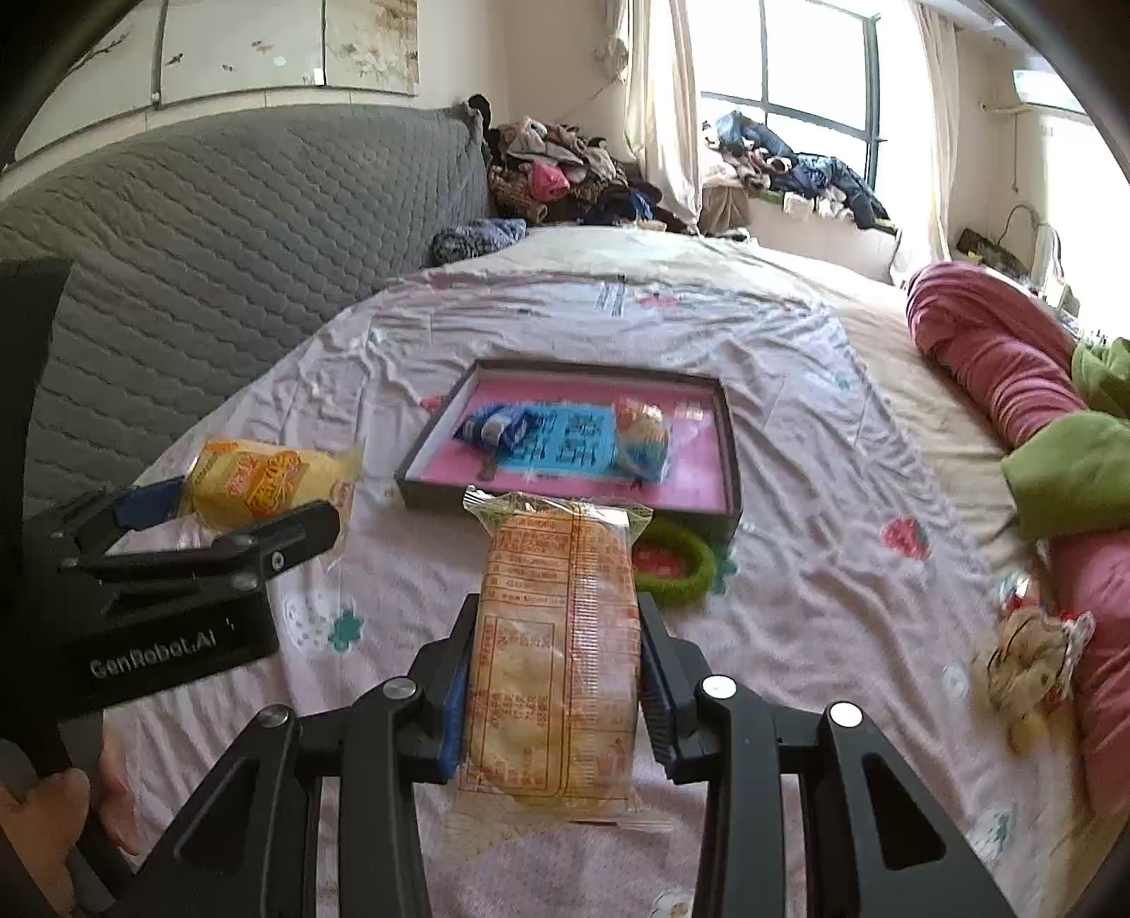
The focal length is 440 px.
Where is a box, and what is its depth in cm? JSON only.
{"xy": [566, 460], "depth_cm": 42.4}
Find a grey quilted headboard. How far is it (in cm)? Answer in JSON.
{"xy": [308, 208], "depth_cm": 68.1}
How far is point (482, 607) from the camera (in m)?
0.098
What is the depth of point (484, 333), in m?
0.635
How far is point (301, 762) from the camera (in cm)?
5.7
